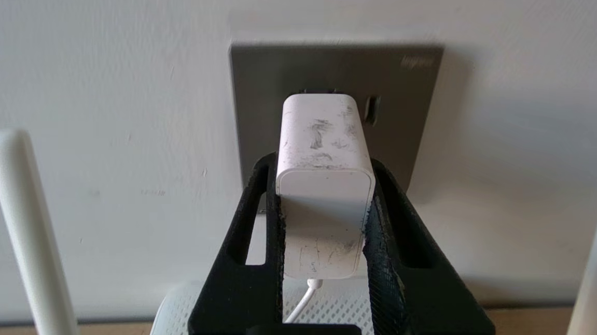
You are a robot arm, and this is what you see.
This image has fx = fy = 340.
Given the surface at (543, 256) and the dark grey wall socket at (414, 113), return the one closer to the camera. -> The dark grey wall socket at (414, 113) is nearer.
is the white router at (176, 320) more distant from the lens than the surface at (266, 133)
(yes/no) -> Yes
Please estimate how far the white router at (176, 320) lies from the surface at (543, 256). (in inches) -> It comes to 10.2 in.
Does the camera see the surface at (306, 117) at a greater distance than the white adapter at (324, 195)? (yes/no) -> Yes
Let me check the distance from the surface at (441, 283) to the white adapter at (324, 195). (in inches) -> 1.6 in or so.
What's the depth of the surface at (560, 244) in this frame? (in inches) -> The camera is 9.2 in from the surface at (560, 244).
distance from the dark grey wall socket at (414, 113) to the surface at (266, 133)? (in inches) -> Best guess: 2.8 in.
